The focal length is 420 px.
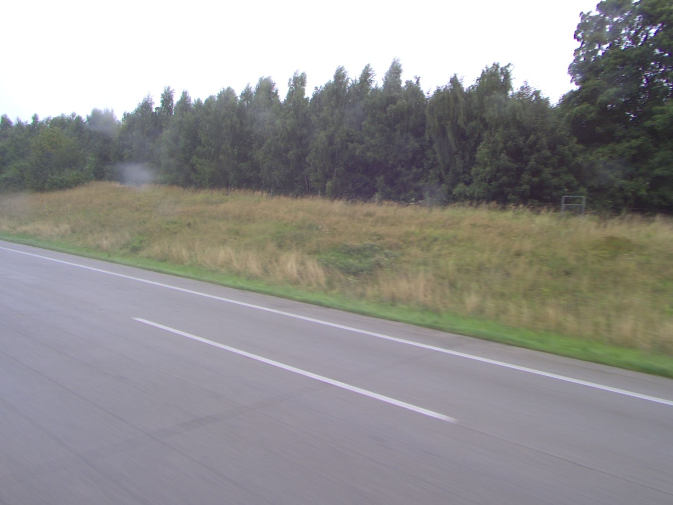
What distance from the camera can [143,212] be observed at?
121ft

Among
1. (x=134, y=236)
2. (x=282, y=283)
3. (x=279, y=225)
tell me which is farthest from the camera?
(x=134, y=236)

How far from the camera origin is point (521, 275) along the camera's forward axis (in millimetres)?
16139

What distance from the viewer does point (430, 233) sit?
835 inches

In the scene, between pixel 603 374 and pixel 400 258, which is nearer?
pixel 603 374

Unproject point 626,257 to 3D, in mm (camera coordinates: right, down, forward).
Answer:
(11701, 206, 16027)

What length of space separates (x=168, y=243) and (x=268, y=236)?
6.50 meters

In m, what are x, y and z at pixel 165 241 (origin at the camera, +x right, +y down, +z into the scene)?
(-10.42, -0.61, 26.15)

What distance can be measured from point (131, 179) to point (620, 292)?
6661cm

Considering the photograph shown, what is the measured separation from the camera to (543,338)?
10384 mm

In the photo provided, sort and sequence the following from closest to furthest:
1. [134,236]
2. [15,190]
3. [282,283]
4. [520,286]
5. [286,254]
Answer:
[520,286], [282,283], [286,254], [134,236], [15,190]

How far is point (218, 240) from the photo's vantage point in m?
25.6

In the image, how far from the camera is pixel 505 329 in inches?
441

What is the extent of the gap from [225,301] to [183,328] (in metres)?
4.39

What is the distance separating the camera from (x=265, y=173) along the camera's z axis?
45.3 m

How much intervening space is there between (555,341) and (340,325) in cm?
560

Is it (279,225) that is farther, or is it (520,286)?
(279,225)

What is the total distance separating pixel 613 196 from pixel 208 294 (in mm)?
29902

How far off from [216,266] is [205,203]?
16389 mm

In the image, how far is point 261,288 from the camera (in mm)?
16084

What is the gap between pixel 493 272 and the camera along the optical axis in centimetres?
1674

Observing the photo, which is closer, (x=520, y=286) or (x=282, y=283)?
(x=520, y=286)

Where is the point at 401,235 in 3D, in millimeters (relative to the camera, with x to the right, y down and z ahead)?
(3455, -891, 21814)
